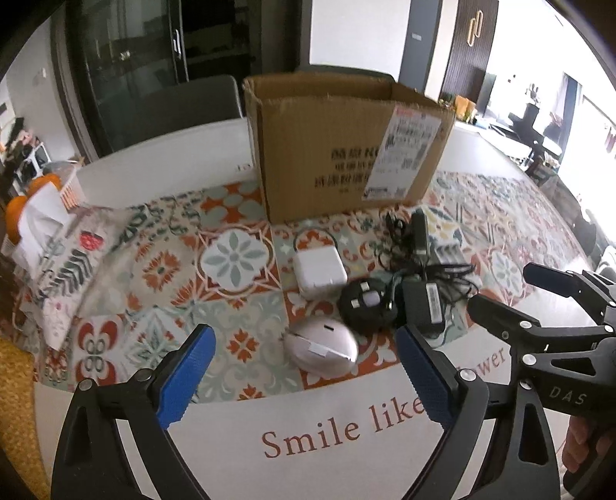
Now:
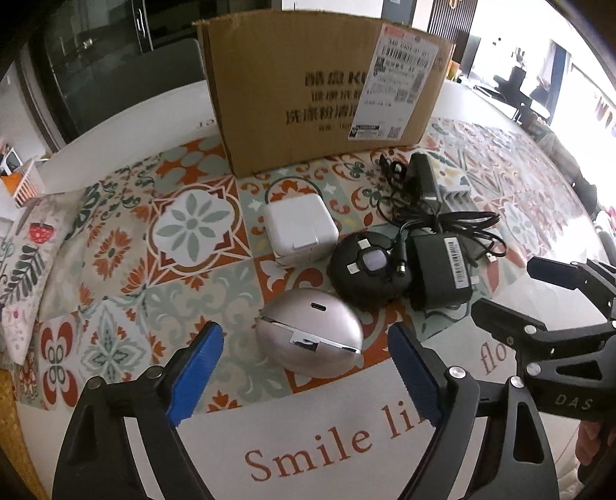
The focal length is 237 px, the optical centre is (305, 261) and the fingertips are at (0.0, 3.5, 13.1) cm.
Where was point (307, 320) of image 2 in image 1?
[319, 337]
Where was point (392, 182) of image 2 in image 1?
[394, 236]
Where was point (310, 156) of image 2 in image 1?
[331, 210]
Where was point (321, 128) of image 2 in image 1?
[341, 190]
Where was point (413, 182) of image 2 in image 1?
[409, 238]
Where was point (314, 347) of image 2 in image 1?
[324, 355]
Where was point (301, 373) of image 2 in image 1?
[313, 374]
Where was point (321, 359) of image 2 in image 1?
[329, 364]
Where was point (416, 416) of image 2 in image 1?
[395, 416]
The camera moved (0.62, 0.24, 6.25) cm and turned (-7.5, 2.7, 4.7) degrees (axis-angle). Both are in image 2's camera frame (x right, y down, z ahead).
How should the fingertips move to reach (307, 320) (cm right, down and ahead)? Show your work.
Match in image 1: (319, 337)
Lens distortion: too large to triangulate
Estimated depth: about 12.6 cm
Right of the camera = (x - centre x) * depth / focal length = (307 - 305) * 12.6 / 237 = 0.1 cm
Down from the camera = (y - centre y) * depth / focal length = (320 - 261) * 12.6 / 237 = 3.1 cm
Offset = (right, down, depth) - fingertips = (0.1, 3.1, 12.6) - (0.0, 3.5, 13.1) = (0.1, -0.4, -0.5) cm
If I closed now, would that point be between the fingertips? yes
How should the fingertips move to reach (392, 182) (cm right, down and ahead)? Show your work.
Match in image 1: (394, 236)
Lens distortion: too large to triangulate
Estimated depth: about 20.9 cm
Right of the camera: about 8.4 cm
Down from the camera: about -7.6 cm
Offset = (right, down, depth) - fingertips = (8.4, -7.6, 20.9) - (0.0, 3.5, 13.1) = (8.4, -11.1, 7.8) cm
If I closed now, would that point be between the fingertips? no
